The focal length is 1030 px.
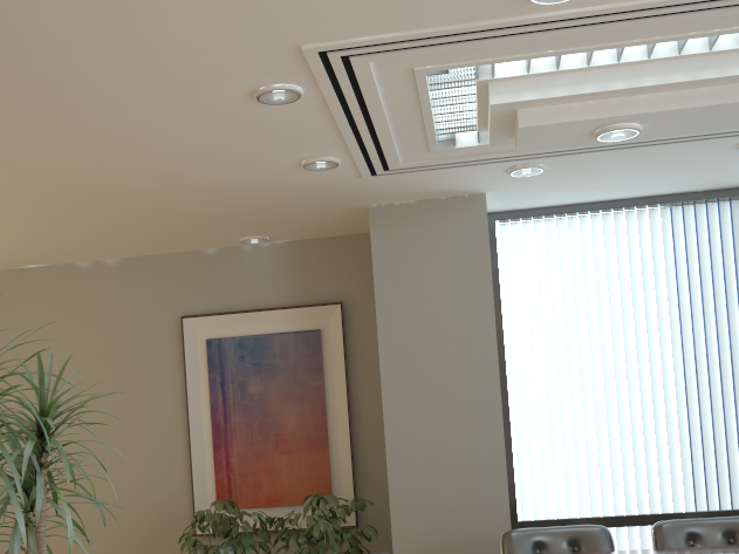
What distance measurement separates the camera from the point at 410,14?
4.08 m

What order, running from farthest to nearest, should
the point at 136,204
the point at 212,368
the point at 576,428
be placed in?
the point at 212,368 → the point at 576,428 → the point at 136,204

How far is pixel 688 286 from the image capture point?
300 inches

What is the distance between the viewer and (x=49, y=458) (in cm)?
812

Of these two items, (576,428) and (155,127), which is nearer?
(155,127)

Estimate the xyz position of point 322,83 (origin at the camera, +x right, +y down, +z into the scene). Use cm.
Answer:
(-21, -85, 470)

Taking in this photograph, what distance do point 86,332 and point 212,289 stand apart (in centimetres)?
110

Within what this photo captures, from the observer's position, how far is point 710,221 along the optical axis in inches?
301

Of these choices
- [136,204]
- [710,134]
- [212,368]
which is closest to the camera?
[710,134]

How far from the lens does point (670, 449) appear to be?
7.45 meters

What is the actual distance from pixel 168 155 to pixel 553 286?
330cm

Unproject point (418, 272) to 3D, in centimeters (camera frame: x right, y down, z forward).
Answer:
(33, -3, 707)

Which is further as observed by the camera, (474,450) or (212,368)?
(212,368)

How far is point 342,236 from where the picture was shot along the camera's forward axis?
26.7 feet

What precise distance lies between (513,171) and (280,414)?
271cm

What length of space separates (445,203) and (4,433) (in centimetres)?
425

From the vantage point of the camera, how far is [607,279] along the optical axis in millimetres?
7672

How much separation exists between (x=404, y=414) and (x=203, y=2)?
3755 millimetres

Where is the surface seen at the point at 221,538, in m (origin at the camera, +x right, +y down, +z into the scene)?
(-1.15, 2.04, 7.88)

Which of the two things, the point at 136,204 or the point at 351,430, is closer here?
the point at 136,204

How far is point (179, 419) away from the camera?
805 centimetres

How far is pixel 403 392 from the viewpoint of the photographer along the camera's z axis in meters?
6.96

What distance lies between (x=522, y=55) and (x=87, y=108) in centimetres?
195
